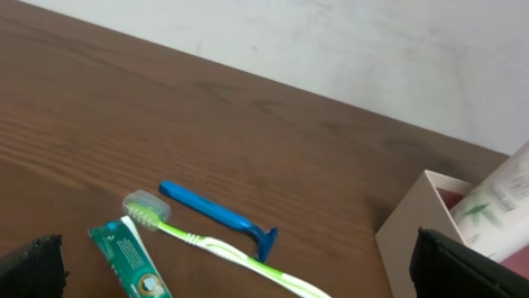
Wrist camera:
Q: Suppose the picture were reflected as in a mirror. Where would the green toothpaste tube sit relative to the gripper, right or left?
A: right
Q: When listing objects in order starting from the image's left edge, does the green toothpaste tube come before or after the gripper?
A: before
